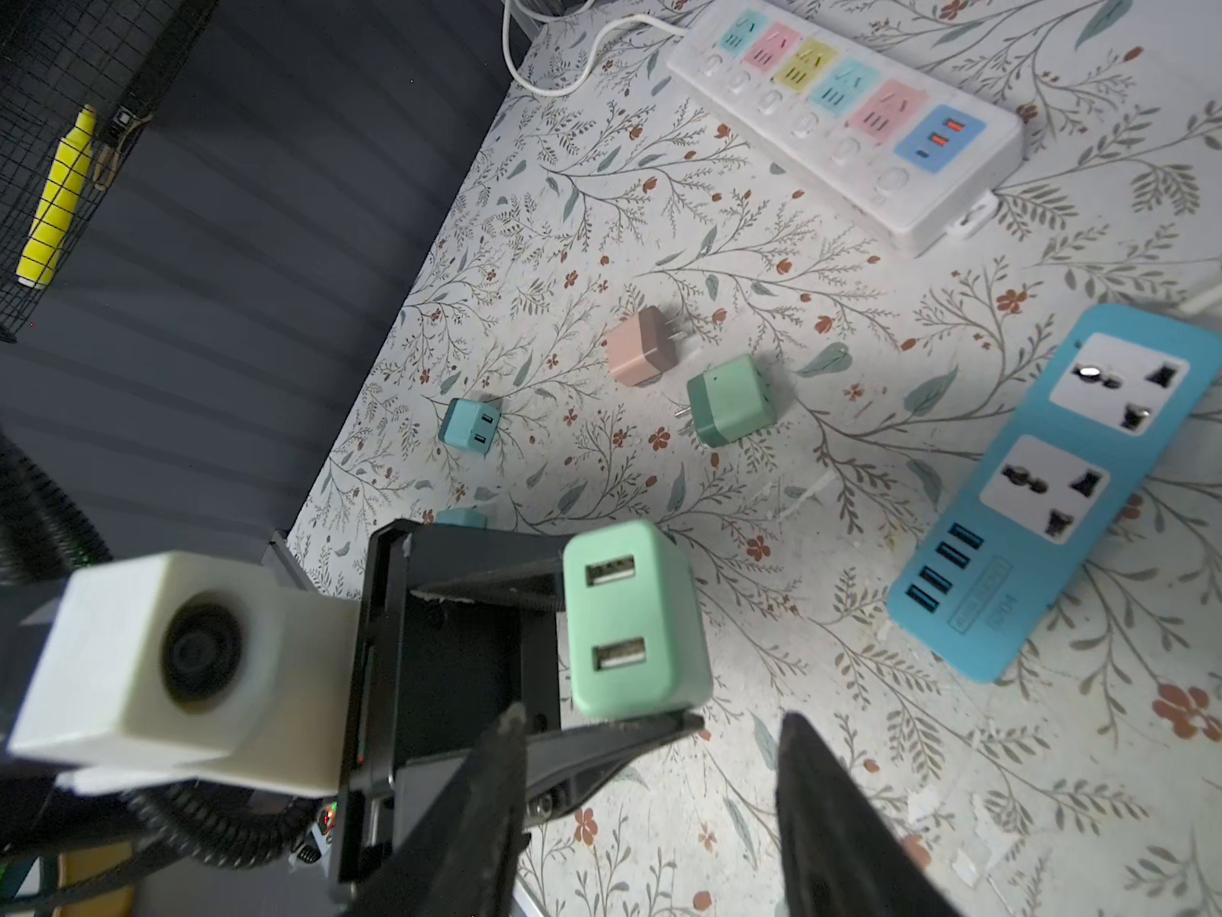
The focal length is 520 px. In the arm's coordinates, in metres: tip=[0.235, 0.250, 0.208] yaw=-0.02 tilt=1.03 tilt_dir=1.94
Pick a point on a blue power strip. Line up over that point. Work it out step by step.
Blue power strip: at (1055, 491)
Going straight down, the gripper lands at: (863, 719)
Offset right in the image ≈ 0.095 m
Offset up in the image ≈ 0.078 m
Image right, in the arm's axes = (cos(yaw), sin(yaw)) = (cos(-0.02), sin(-0.02)) = (1.000, -0.020)
Image up, in the arm's axes = (-sin(yaw), cos(yaw)) = (0.020, 1.000)
Move = offset right × image right + offset up × image up = 0.095 × (1.000, -0.020) + 0.078 × (0.020, 1.000) = (0.097, 0.076) m
Goal = tip + move = (0.235, 0.250) + (0.097, 0.076) = (0.332, 0.326) m
Distance to move = √(0.097² + 0.076²) = 0.123 m
Lined up to begin with (within 0.02 m)? 0.123 ≥ 0.02, so no
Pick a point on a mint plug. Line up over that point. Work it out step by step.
Mint plug: at (632, 619)
Going straight down, the gripper lands at: (863, 719)
Offset right in the image ≈ -0.015 m
Offset up in the image ≈ 0.024 m
Image right, in the arm's axes = (cos(yaw), sin(yaw)) = (cos(-0.02), sin(-0.02)) = (1.000, -0.020)
Image up, in the arm's axes = (-sin(yaw), cos(yaw)) = (0.020, 1.000)
Move = offset right × image right + offset up × image up = -0.015 × (1.000, -0.020) + 0.024 × (0.020, 1.000) = (-0.015, 0.024) m
Goal = tip + move = (0.235, 0.250) + (-0.015, 0.024) = (0.220, 0.274) m
Distance to move = √((-0.015)² + 0.024²) = 0.028 m
Lined up to begin with (within 0.02 m)? 0.028 ≥ 0.02, so no
